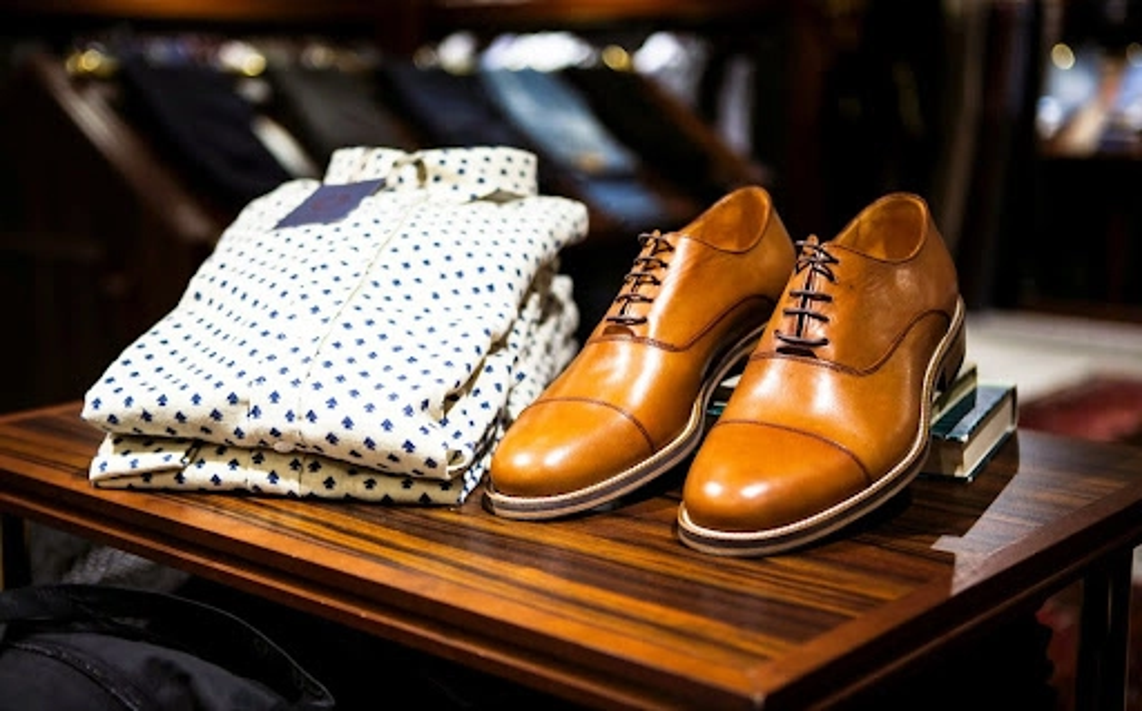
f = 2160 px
(1) What is the direct line distance between the pair of brown leather shoes at pixel <788, 393> and pixel <815, 324> (cm)? Reply in plain English.
Solution: As the crow flies, the pair of brown leather shoes at pixel <788, 393> to pixel <815, 324> is 5 cm.
(2) Is the cap toe of shoe at pixel <766, 478> less than 62 cm from the camera? True or false?
Solution: false
(3) Would the hardcover book at pixel <971, 431> be more than 200 cm from the camera in this shot? True or false?
Solution: false
(4) Estimate how far from the lens the shoe sole at pixel <853, 504> is. (Unit: cm) Reply in plain English.
Solution: Seen from the camera, the shoe sole at pixel <853, 504> lies at a depth of 129 cm.
(5) Depth estimate for the pair of brown leather shoes, please. (Unit: cm) Reply in plain English.
Solution: The estimated depth of the pair of brown leather shoes from the camera is 132 cm.
